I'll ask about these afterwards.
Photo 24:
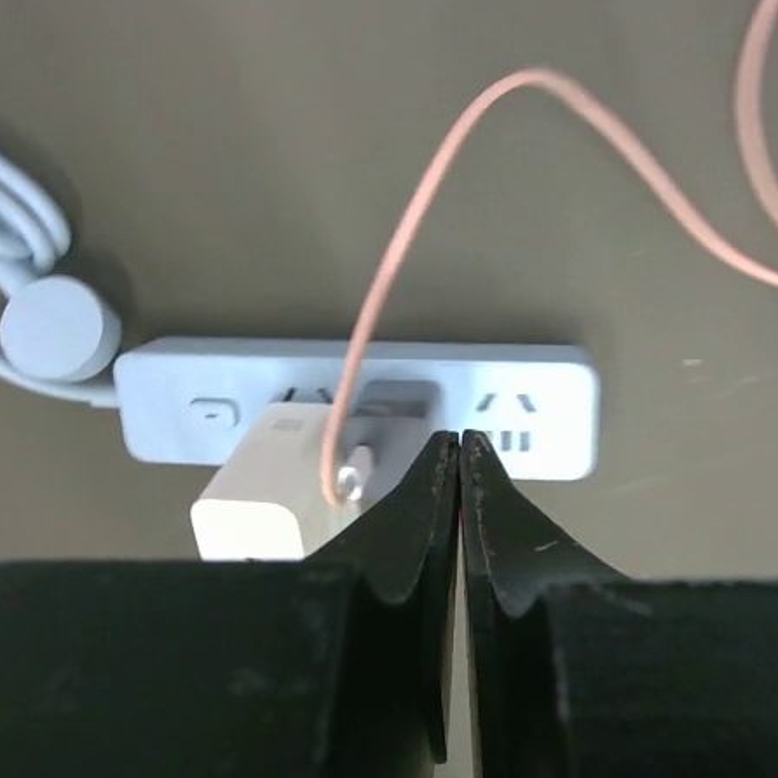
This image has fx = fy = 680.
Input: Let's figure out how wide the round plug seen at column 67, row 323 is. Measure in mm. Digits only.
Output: 37
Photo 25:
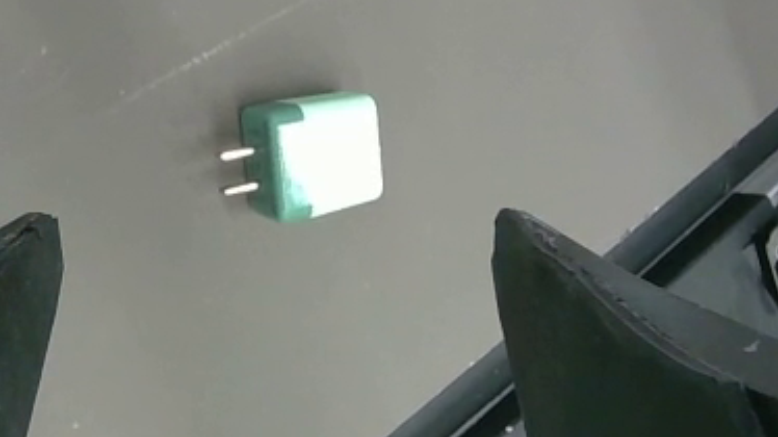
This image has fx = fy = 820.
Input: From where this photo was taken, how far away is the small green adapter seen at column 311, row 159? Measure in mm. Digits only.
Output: 287
